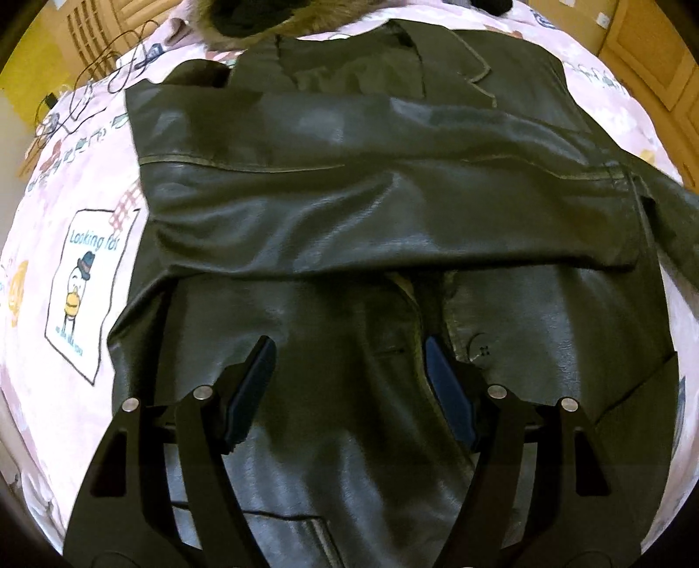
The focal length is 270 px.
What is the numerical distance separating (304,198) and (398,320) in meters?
0.083

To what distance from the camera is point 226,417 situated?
65mm

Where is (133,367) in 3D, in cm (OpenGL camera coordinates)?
(-14.4, -6.3, -12.7)

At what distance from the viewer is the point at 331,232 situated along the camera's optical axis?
0.469 ft

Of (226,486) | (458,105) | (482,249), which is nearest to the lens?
(226,486)

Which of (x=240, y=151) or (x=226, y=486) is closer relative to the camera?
(x=226, y=486)

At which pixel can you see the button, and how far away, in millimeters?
(480, 349), 127 millimeters

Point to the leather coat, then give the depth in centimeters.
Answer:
[371,209], 14.1 centimeters

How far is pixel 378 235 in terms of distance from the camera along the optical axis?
5.50 inches

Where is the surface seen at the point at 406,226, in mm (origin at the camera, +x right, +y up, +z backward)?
(30, 24, -138)

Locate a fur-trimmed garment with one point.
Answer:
[279, 22]

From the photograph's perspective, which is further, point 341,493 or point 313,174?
point 313,174

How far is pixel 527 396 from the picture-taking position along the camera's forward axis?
0.114m

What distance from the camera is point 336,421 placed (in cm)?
12.1

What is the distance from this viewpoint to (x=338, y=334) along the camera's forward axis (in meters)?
0.140

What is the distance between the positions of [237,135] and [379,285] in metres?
0.149

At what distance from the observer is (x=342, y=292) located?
0.150 metres

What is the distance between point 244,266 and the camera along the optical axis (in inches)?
5.82

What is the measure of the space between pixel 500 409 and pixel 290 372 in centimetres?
10.5

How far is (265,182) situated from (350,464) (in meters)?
0.164
